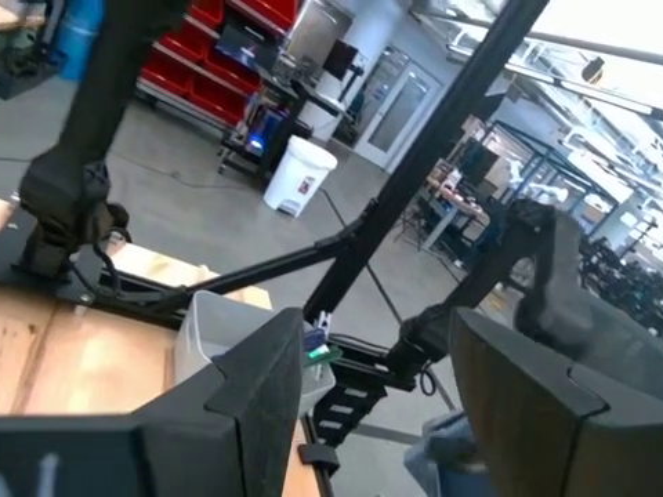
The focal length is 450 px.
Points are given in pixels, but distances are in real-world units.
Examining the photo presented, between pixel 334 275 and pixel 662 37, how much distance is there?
12.968 feet

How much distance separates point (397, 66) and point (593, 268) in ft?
9.882

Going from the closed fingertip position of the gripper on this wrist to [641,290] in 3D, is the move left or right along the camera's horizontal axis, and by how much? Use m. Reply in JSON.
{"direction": "right", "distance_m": 2.925}

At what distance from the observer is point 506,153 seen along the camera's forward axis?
194.10 inches

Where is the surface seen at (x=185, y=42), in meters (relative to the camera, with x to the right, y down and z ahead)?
(-1.288, -1.826, 3.967)

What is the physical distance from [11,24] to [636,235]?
5.018 metres

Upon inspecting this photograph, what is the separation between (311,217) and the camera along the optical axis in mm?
4195

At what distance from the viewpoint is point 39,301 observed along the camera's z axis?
542 mm

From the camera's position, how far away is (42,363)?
1.552ft

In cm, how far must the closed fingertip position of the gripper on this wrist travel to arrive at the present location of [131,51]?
45.2

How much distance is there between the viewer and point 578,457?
0.059 metres

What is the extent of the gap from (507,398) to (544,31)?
4.743 metres

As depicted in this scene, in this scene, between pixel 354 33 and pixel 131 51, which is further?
pixel 354 33

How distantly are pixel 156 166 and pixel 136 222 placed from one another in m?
0.899

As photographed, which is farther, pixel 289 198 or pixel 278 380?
pixel 289 198

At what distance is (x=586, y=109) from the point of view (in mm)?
4640

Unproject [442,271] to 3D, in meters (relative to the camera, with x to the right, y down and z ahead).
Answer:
(1.269, 0.261, 5.081)

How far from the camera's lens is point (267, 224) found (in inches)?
137.48

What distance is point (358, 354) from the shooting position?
0.830 meters

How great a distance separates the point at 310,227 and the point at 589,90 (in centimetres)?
299.7

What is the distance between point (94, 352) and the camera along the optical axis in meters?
0.525

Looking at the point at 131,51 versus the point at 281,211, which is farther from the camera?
the point at 281,211

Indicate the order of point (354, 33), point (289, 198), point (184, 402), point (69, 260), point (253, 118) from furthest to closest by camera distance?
point (354, 33), point (253, 118), point (289, 198), point (69, 260), point (184, 402)

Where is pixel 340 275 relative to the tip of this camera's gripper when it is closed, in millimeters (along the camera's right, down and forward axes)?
(1, 20, 555)

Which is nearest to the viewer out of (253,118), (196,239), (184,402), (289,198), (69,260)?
(184,402)

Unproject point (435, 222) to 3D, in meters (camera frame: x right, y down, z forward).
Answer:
(1.219, -0.298, 5.213)

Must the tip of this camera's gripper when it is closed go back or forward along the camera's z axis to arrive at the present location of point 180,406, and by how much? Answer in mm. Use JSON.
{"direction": "back", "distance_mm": 49}
